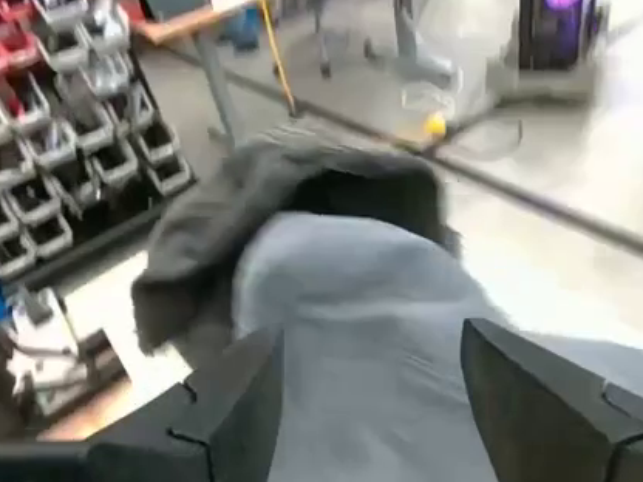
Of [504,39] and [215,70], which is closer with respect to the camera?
[215,70]

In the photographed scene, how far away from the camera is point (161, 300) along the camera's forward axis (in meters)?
0.23

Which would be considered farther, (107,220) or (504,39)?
(504,39)

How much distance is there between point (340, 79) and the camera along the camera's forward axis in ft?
10.04

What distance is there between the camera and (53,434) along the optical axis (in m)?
0.48

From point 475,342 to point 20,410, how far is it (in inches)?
20.32

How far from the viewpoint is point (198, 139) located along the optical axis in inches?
110.08

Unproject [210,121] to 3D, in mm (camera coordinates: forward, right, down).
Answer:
(2956, -651, -704)

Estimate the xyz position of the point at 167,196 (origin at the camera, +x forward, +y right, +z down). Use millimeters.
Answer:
(2231, -685, -195)

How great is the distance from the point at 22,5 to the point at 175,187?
2.828 ft

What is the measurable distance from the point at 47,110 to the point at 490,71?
6.424 ft

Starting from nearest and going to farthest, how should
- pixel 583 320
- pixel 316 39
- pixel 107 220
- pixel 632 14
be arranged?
pixel 583 320
pixel 107 220
pixel 632 14
pixel 316 39

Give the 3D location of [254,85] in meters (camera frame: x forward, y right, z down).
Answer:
(3.245, -0.434, -1.001)

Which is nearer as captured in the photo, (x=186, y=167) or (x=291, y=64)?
(x=186, y=167)

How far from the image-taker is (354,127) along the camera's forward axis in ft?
8.47

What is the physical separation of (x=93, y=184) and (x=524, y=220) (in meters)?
1.67

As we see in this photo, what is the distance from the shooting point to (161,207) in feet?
7.30

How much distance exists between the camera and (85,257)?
2.02 metres

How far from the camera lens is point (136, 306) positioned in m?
0.24

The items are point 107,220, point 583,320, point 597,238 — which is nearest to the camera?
point 583,320

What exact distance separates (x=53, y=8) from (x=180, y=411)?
2.00 m

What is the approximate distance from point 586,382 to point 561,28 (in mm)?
2472

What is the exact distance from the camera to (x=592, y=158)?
200.8 cm
